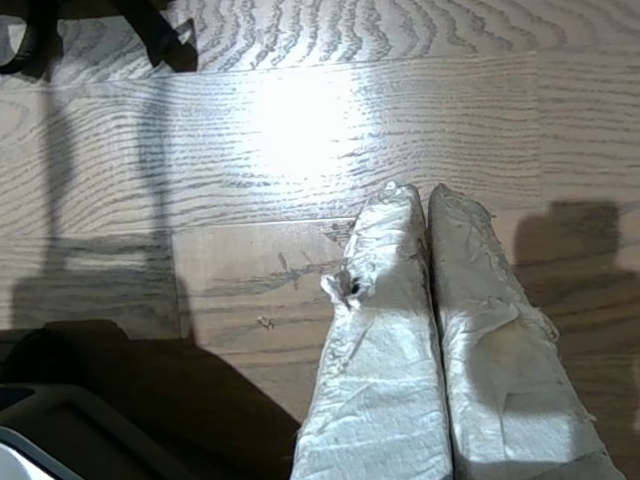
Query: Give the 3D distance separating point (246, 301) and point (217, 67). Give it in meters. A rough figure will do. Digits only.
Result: 0.20
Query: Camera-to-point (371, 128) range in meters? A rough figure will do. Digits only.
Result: 0.54
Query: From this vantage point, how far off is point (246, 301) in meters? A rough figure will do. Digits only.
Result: 0.57
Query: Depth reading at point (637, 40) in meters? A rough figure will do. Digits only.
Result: 0.50
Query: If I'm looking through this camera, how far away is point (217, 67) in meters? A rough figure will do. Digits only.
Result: 0.55
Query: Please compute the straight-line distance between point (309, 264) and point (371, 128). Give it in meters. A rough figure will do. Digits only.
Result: 0.13
